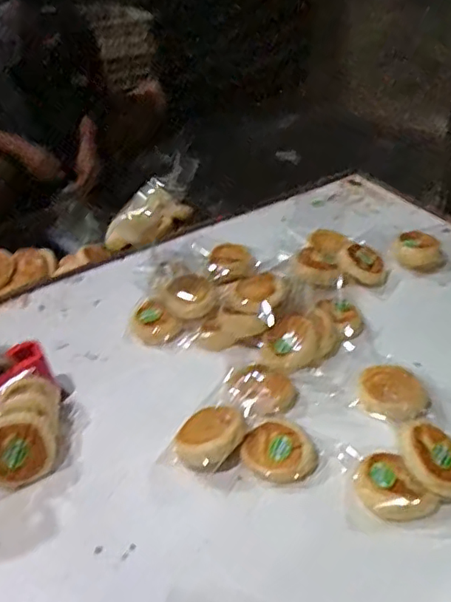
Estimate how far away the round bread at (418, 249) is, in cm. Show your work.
Edges: (392, 251), (442, 251)
Physical span ~ 10.6 cm
Span in the image = 442 - 392 = 50 px
Focal length ~ 560 px
Depth = focal length * physical span / span in the image = 560 * 10.6 / 50 = 118.7 cm
